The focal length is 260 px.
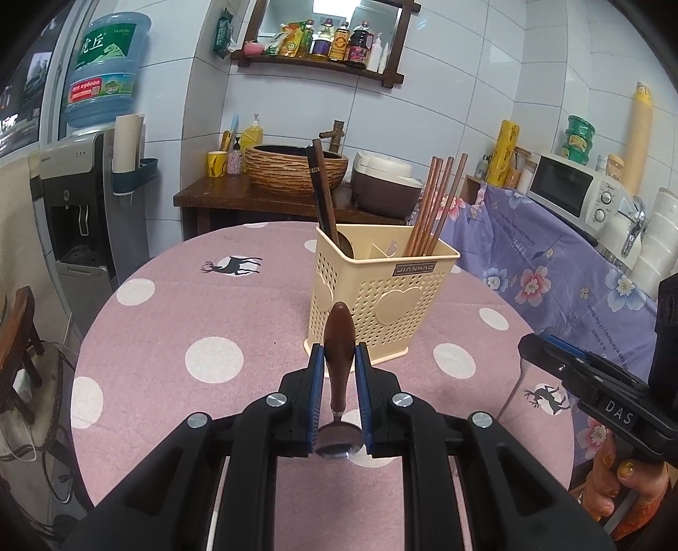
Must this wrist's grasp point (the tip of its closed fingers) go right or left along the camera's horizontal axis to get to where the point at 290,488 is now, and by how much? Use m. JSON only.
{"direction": "left", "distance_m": 0.042}

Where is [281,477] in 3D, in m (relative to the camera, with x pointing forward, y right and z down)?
(0.176, -0.051, 0.168)

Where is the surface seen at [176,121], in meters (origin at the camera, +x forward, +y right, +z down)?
(0.598, -0.535, -0.532)

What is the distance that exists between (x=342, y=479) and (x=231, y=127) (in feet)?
4.144

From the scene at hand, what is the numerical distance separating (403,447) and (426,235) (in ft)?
0.859

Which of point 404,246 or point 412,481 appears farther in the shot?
point 404,246

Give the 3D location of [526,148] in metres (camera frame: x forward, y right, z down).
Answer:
(0.942, 0.963, -0.696)

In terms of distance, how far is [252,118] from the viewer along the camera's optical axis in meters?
0.956

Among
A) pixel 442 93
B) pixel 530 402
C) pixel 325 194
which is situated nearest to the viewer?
pixel 325 194

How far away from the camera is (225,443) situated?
63 mm

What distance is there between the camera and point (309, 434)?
0.220ft

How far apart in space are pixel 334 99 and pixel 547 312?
1205 millimetres

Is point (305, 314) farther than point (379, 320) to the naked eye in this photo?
Yes

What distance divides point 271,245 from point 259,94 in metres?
0.887

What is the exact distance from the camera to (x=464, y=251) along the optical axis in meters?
0.845

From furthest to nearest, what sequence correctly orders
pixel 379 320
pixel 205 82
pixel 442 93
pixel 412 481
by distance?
pixel 442 93 → pixel 205 82 → pixel 379 320 → pixel 412 481

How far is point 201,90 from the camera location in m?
0.644

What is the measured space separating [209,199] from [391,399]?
2.720ft

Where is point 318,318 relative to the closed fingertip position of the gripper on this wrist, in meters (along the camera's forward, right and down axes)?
(0.137, -0.022, 0.000)

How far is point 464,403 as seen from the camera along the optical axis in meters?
0.275

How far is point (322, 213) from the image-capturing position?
22.2 centimetres

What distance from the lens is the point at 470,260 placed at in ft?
2.779

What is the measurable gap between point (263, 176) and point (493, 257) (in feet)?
3.147

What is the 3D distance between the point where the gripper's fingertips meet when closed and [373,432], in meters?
0.065

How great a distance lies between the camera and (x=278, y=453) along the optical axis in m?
0.065

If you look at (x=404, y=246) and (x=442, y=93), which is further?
(x=442, y=93)

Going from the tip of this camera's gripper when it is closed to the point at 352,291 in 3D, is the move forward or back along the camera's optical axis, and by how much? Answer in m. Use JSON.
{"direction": "forward", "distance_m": 0.082}
